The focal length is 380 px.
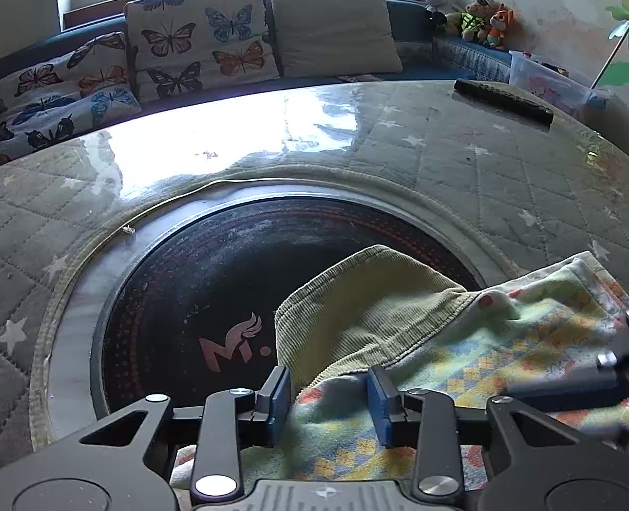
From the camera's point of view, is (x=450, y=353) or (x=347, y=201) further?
(x=347, y=201)

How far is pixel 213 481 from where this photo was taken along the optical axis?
0.196ft

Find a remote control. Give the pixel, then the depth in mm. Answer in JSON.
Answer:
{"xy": [502, 101], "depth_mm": 496}

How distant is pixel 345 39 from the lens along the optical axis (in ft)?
5.087

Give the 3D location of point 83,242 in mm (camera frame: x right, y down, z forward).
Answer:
(-166, -12, 240)

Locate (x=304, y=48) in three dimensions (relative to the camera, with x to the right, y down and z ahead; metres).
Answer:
(-0.050, -0.927, 1.524)

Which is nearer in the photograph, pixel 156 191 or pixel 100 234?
pixel 100 234

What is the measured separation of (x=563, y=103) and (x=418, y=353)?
1.526 m

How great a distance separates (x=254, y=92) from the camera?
1396 millimetres

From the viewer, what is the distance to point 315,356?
0.174 metres

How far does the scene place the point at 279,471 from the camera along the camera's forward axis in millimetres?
123

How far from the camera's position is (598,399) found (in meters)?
0.105

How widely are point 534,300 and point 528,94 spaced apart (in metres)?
0.575

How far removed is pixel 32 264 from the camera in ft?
0.731

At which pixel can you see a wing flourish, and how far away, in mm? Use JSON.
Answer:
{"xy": [250, 327], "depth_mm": 198}

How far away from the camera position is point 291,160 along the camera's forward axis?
32.4 centimetres

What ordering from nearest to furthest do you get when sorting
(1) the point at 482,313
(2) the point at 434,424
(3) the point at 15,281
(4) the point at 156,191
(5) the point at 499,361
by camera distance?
(2) the point at 434,424, (5) the point at 499,361, (1) the point at 482,313, (3) the point at 15,281, (4) the point at 156,191

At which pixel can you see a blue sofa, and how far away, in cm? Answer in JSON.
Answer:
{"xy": [427, 33], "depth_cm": 177.3}

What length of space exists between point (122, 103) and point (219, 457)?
1.486 metres

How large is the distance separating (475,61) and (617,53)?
0.755 meters
